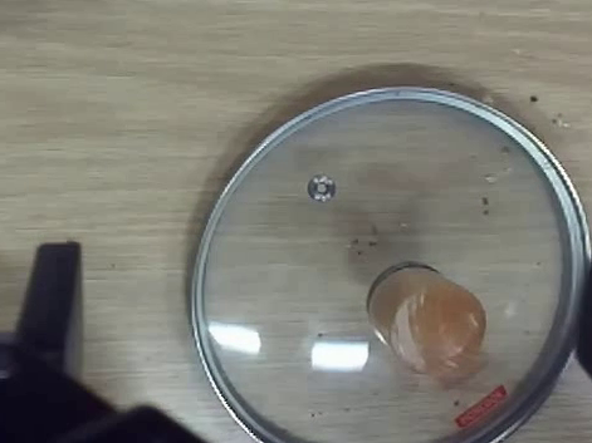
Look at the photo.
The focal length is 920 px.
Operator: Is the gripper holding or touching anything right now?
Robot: It doesn't seem to be holding anything, though I can't tell whether the black part at the right edge is touching the glass.
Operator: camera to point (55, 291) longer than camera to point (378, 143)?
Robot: no
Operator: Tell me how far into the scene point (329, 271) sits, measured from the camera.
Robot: about 395 millimetres
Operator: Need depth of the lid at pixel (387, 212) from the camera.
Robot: about 395 millimetres
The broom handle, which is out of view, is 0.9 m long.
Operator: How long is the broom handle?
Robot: 0.9 m long.
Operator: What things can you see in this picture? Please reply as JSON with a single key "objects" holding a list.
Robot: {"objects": ["round glass lid with a metal rim", "orange-brown knob", "small metal vent", "red label", "wood-grain surface", "black gripper parts", "small dark crumbs"]}
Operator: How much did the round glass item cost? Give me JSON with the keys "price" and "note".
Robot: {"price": null, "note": "The photo can't show what it cost, so I can't tell."}
